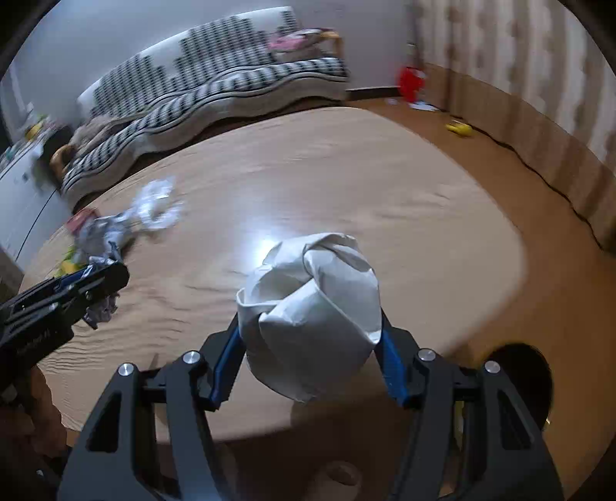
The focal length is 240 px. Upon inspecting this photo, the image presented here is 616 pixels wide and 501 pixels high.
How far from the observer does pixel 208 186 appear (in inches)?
12.64

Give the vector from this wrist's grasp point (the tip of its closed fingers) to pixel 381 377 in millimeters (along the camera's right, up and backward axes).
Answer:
(50, -50, -15)

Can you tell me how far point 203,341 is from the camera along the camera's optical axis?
0.176 meters

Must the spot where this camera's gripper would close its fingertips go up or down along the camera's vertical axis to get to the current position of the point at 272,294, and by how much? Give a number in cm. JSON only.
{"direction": "up", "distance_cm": 2.2}

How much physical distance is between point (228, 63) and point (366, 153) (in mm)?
1370

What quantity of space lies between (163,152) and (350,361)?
44.81 inches

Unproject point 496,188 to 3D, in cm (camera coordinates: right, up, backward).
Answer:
(93.6, 32.5, -87.4)

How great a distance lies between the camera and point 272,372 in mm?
85

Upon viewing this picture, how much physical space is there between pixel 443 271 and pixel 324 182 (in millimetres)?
174

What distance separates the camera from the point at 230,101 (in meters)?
0.818

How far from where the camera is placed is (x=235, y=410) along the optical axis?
0.457 feet

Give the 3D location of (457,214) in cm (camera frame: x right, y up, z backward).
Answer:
(16.8, 4.5, -22.7)

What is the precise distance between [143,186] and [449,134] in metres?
1.683

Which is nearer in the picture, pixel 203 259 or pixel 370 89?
pixel 203 259

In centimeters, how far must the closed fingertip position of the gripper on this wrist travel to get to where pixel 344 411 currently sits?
7.4

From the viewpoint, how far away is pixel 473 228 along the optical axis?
21.2 centimetres

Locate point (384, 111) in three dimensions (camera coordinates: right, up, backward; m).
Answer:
(0.576, 1.090, -1.520)

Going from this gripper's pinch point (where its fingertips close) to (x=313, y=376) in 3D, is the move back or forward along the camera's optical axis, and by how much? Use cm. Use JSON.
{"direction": "back", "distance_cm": 4.6}

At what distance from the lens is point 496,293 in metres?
0.164

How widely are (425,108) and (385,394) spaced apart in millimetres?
2162

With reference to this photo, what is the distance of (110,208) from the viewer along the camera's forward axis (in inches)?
14.19

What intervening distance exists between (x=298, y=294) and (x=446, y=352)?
0.142m

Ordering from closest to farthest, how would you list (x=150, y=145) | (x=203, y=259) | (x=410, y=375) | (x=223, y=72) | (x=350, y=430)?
(x=410, y=375) < (x=350, y=430) < (x=203, y=259) < (x=150, y=145) < (x=223, y=72)

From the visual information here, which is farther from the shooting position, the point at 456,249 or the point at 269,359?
the point at 456,249

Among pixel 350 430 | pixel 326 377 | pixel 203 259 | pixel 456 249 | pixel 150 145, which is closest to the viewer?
pixel 326 377

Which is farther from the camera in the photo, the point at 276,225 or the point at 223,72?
the point at 223,72

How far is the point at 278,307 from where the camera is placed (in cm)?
7.4
